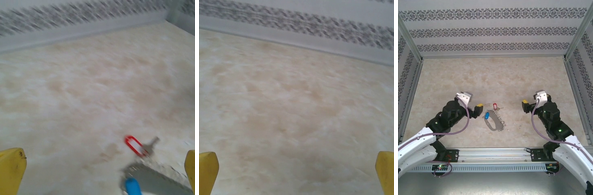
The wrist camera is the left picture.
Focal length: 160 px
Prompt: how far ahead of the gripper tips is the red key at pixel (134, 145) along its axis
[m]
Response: 0.168 m.

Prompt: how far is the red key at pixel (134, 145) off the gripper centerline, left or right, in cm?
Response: 5.7 cm to the right to line up with the red key at pixel (134, 145).

